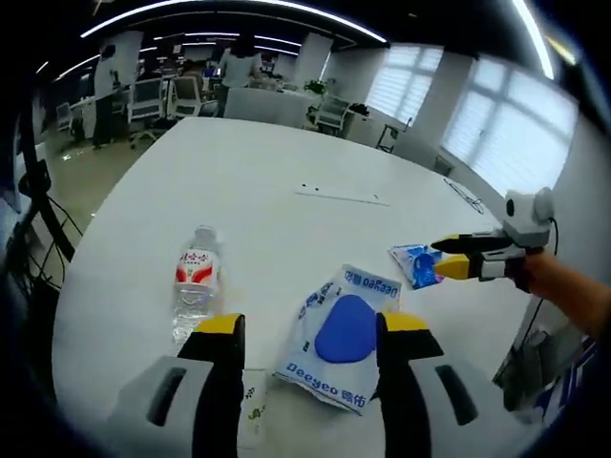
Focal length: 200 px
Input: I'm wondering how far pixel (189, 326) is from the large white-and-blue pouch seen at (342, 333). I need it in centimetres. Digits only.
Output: 17.5
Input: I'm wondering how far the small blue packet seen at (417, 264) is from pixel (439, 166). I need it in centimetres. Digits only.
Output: 239.0
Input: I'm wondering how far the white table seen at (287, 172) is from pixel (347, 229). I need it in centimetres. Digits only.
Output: 23.9
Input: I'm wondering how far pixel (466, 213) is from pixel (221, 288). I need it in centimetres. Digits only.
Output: 116.8
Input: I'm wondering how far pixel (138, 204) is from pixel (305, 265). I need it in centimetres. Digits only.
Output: 34.5
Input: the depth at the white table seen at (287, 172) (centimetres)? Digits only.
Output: 53.4
